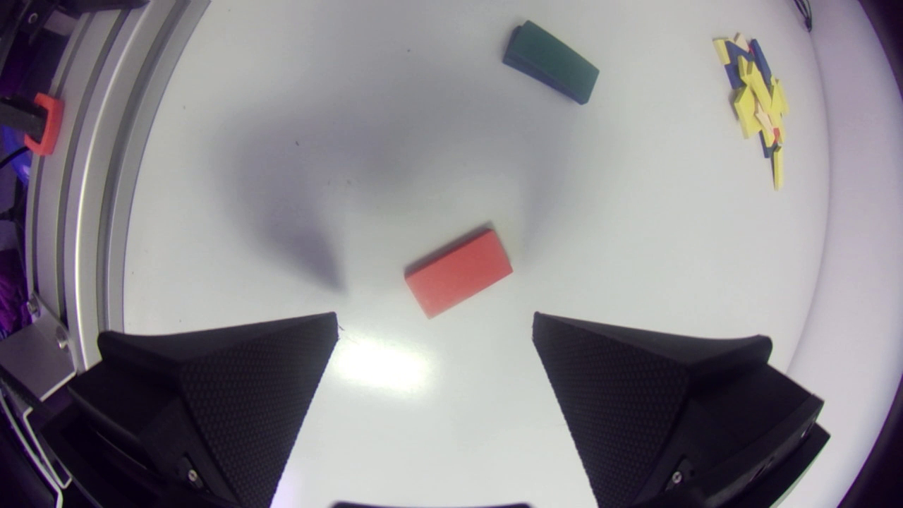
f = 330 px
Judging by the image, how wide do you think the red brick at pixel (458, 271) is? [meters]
0.022 meters
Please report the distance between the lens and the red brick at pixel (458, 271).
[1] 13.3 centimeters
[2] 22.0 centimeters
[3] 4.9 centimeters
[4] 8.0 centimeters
1
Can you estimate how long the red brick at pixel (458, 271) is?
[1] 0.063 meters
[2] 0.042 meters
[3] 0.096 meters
2
